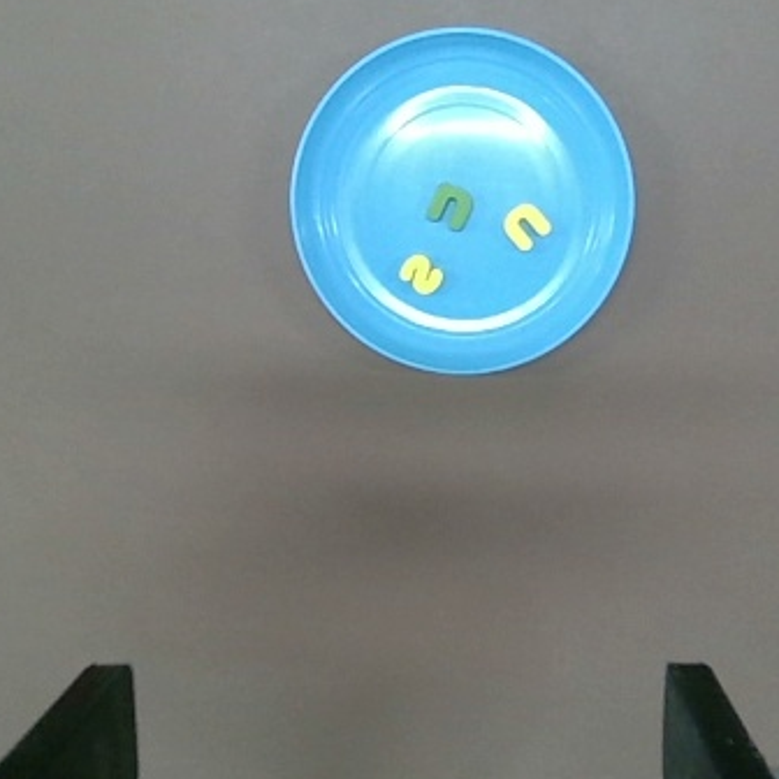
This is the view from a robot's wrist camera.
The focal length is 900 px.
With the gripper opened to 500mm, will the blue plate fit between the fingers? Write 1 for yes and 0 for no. 1
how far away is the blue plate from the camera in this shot About 535mm.
